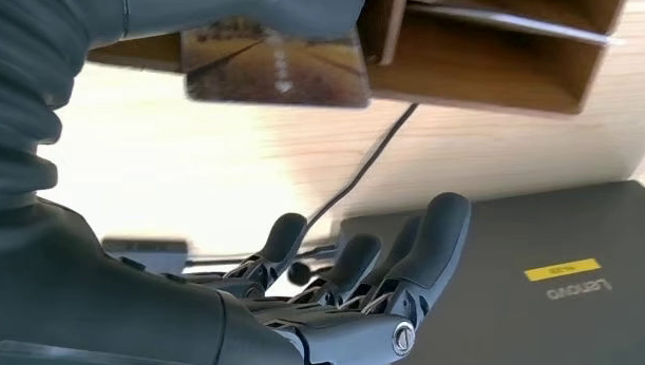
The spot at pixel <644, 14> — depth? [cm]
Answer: about 33.7cm
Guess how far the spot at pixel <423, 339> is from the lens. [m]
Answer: about 0.338m
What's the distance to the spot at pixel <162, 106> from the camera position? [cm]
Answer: about 31.4cm
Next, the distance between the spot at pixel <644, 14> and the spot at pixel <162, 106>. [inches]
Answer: about 14.5in
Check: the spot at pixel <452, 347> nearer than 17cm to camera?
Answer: no
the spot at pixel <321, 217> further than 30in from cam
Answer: no
